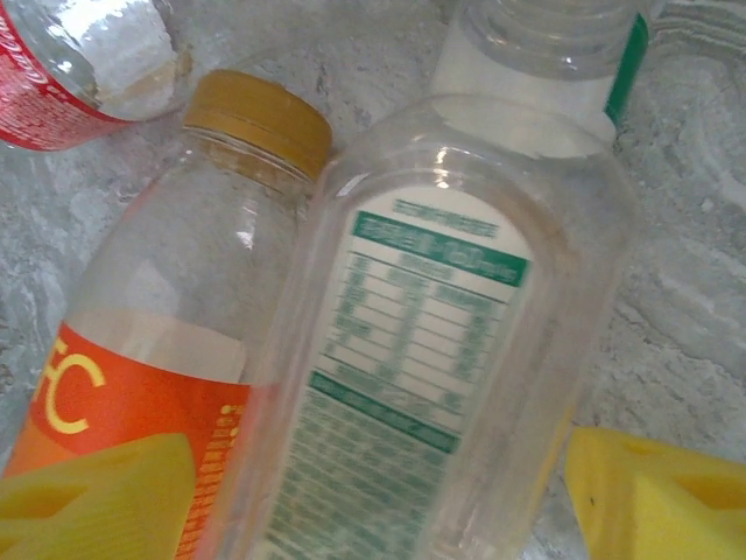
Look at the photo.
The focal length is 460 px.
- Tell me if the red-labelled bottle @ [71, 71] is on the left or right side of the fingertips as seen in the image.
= left
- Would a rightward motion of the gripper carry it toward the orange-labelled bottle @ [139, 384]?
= No
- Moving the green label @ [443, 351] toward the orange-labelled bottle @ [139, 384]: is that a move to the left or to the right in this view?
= left
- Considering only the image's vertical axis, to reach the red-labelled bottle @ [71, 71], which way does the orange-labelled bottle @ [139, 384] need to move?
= up
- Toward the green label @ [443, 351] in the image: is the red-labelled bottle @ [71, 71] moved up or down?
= down
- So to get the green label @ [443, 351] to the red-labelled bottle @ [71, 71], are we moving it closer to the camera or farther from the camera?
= farther
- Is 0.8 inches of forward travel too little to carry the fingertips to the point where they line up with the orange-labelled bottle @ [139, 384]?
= No
